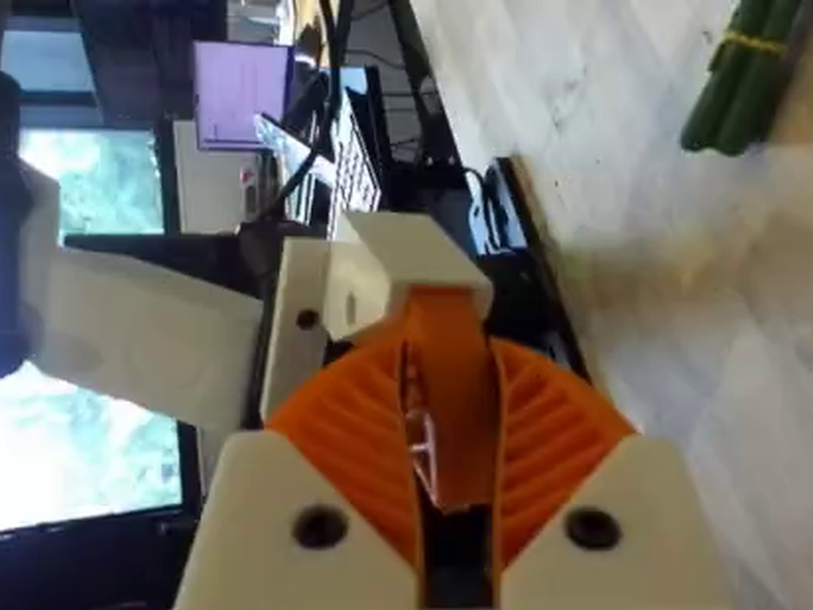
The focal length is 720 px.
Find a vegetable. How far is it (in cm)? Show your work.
Pixel: (752, 79)
Edge pixels: (712, 60), (787, 90)
Size in pixels = √((787 − 712)² + (90 − 60)²) = 81 px
Physical size ≈ 3.0 cm
Distance = focal length × physical size ÷ size in pixels = 720 × 3.0 ÷ 81 = 26.7 cm
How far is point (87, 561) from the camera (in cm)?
124.1
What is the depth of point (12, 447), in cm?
277.2
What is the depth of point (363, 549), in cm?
10.8
